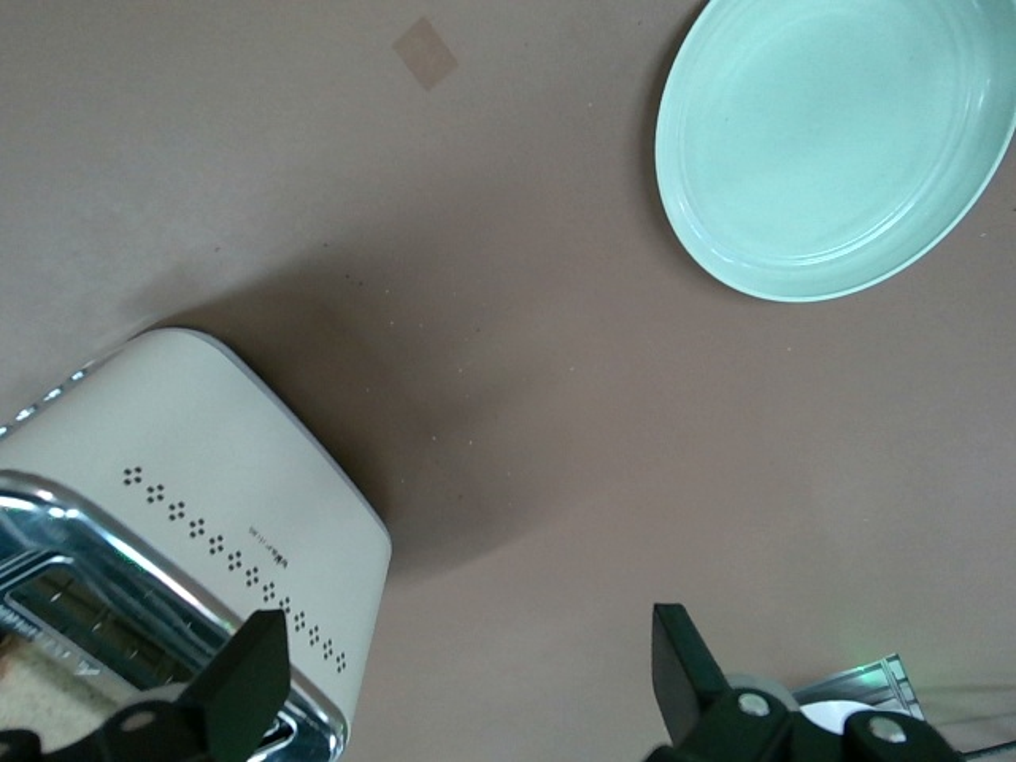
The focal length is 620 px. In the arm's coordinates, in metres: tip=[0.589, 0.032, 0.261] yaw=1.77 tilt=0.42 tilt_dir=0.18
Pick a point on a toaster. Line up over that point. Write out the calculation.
Toaster: at (175, 477)
Where the gripper would land: (498, 282)
Gap right in the image ~ -0.164 m
Gap up in the image ~ -0.054 m
Image right, in the arm's axes = (cos(yaw), sin(yaw)) = (cos(1.77), sin(1.77)) = (-0.198, 0.980)
Image up, in the arm's axes = (-sin(yaw), cos(yaw)) = (-0.980, -0.198)
Move = gap right * image right + gap up * image up = -0.164 * (-0.198, 0.980) + (-0.054) * (-0.980, -0.198) = (0.085, -0.150) m
New position = tip + move = (0.589, 0.032) + (0.085, -0.150) = (0.674, -0.118) m
Distance to move = sqrt(0.085**2 + (-0.150)**2) = 0.172 m
Lined up before moving (within 0.02 m)? 0.172 >= 0.02, so no
